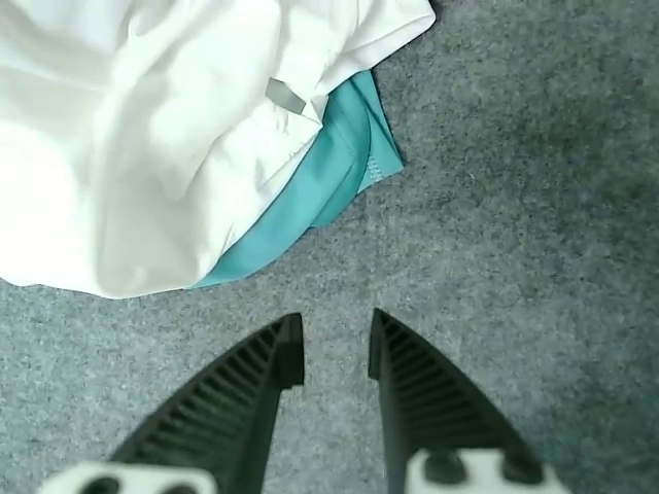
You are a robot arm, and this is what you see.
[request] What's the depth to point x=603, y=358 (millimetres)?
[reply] 235 mm
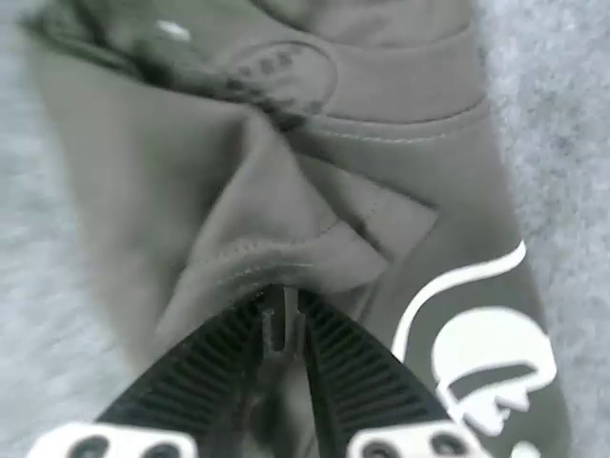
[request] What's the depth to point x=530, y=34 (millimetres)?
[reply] 120 mm
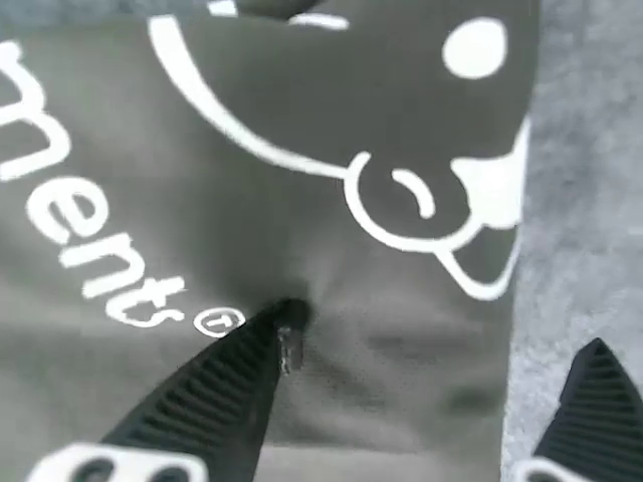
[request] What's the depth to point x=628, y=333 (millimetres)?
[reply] 143 mm
